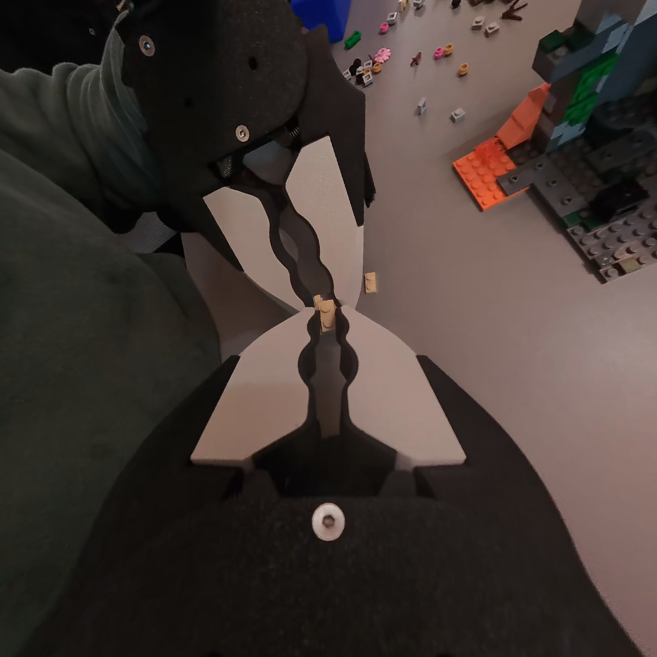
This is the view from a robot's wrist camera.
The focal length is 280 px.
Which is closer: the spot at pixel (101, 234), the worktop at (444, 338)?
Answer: The worktop at (444, 338)
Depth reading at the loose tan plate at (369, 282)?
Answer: About 21.8 centimetres
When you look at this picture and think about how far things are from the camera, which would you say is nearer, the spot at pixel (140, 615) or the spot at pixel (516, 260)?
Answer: The spot at pixel (140, 615)
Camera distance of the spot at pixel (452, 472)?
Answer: About 6.1 centimetres
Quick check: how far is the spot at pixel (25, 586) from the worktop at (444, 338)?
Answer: About 25.4 centimetres
